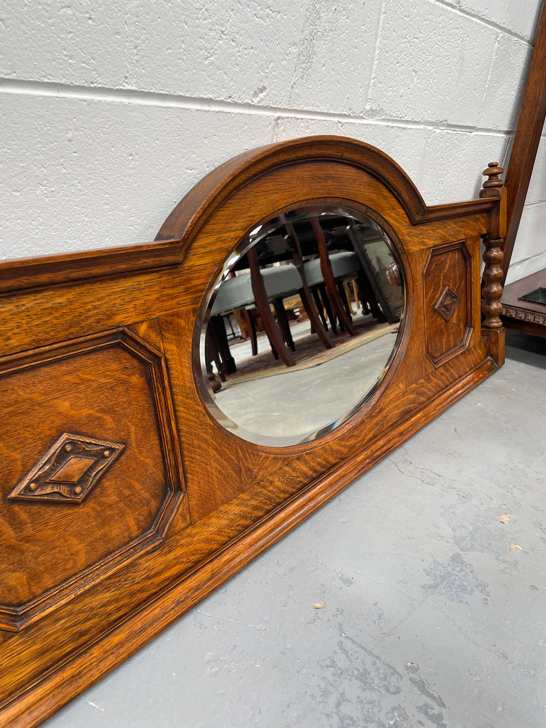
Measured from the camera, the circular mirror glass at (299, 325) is 81.4 cm away.
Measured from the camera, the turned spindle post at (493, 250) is 117.8 cm away.
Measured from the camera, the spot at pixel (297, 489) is 85.0 cm away.
